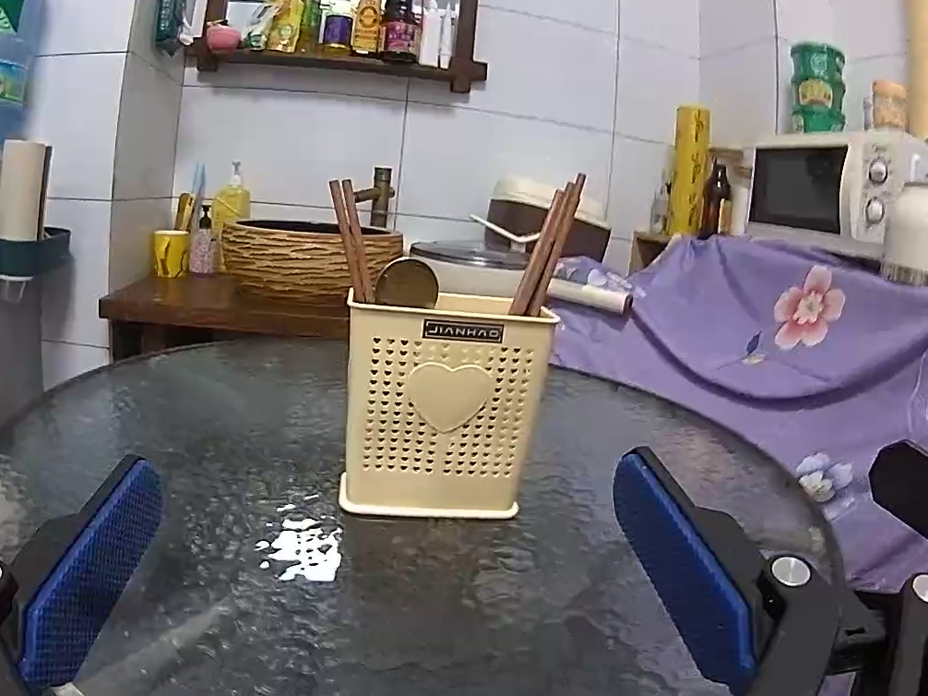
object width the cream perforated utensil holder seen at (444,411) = 13 centimeters
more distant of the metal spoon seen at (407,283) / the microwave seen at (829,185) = the microwave
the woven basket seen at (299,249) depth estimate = 102 centimeters
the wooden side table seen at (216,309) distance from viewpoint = 100 centimeters
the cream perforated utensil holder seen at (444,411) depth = 38 centimeters
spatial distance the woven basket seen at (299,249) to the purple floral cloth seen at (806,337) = 93 centimeters
